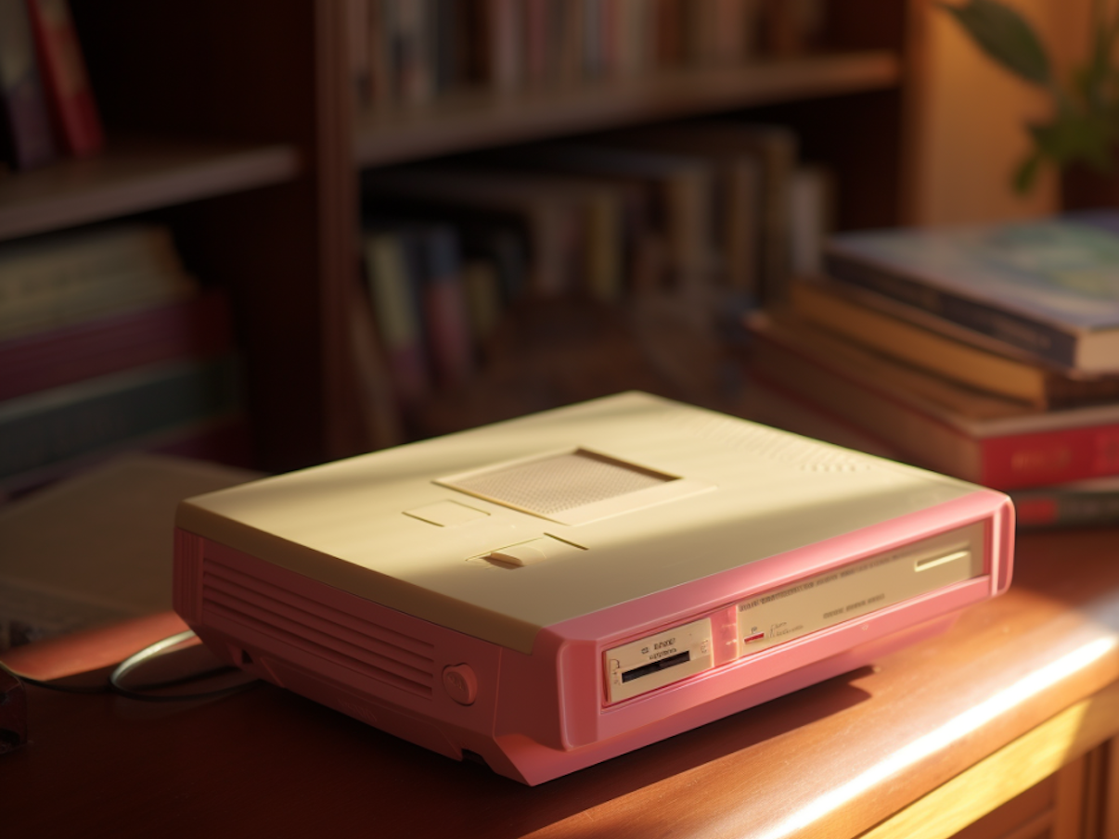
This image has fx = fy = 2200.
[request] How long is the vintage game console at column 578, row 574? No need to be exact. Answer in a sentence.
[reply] Measured along its longest side, the vintage game console at column 578, row 574 is about 35 centimeters.
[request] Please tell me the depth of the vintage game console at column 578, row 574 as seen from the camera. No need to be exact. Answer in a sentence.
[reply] The scene depth at the vintage game console at column 578, row 574 is 90 centimeters.
